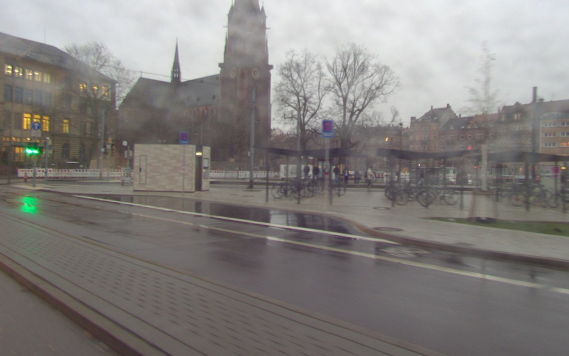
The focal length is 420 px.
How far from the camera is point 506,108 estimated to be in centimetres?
1342

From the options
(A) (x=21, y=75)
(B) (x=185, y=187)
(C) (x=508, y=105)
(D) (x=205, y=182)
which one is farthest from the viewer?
(A) (x=21, y=75)

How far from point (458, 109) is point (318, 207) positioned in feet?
22.4

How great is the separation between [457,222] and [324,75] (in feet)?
187

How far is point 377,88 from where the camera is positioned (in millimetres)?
60805

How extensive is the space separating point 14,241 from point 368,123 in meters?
57.7

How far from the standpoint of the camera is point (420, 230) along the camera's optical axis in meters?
10.4

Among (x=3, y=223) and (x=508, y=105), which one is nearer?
(x=3, y=223)

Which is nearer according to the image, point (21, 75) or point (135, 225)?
point (135, 225)

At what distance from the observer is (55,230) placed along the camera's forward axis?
922 cm

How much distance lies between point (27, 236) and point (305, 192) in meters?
14.0

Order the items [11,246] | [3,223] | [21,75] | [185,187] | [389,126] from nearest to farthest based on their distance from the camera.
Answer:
[11,246] < [3,223] < [185,187] < [389,126] < [21,75]

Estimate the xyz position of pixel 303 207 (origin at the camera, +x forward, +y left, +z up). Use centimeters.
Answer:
(1733, -82, -119)

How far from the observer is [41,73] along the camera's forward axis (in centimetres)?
8134

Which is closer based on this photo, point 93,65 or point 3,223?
point 3,223

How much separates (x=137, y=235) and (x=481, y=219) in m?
19.5

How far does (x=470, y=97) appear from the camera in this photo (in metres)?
13.7

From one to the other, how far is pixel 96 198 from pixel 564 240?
21.2m

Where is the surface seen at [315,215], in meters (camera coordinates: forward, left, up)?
(13.88, -1.05, -1.21)

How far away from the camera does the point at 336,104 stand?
60.0 metres

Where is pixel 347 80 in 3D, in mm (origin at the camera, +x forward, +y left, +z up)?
(62100, -9534, 14252)

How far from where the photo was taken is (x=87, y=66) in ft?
218

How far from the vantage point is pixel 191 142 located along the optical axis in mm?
21860
